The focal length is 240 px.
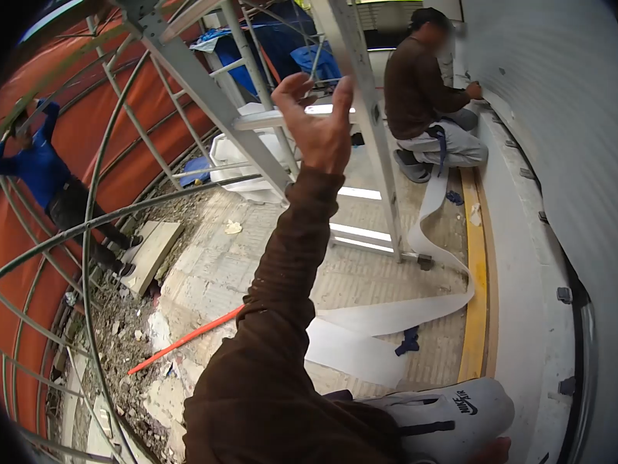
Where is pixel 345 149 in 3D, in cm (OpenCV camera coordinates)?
(4.1, -9.6, 25.9)

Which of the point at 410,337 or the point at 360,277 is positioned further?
the point at 360,277

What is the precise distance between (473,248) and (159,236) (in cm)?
205.7

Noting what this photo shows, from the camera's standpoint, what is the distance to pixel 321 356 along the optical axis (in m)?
0.79

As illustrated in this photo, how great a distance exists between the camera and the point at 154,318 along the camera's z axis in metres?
1.20

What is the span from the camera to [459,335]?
2.266ft

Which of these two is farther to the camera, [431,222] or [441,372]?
[431,222]

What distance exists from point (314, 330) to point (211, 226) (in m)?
1.05

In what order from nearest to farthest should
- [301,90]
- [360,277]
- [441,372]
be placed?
1. [301,90]
2. [441,372]
3. [360,277]

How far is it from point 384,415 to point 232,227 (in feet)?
4.31

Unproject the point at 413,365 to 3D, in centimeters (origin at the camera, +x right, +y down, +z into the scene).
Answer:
(36.1, 47.2, 68.0)

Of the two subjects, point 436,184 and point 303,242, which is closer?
point 303,242

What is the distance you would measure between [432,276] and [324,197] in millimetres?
793

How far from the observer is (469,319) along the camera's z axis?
70.9 cm

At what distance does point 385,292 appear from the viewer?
910 millimetres

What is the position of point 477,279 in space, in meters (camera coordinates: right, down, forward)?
(0.704, 0.195, 0.798)

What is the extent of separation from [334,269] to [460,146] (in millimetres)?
851

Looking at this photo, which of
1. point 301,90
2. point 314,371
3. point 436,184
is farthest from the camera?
point 436,184

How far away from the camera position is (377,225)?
3.671 feet

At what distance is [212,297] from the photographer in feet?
3.68

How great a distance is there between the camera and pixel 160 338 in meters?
1.08

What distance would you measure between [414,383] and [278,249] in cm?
71.2

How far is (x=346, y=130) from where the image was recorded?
23.8cm
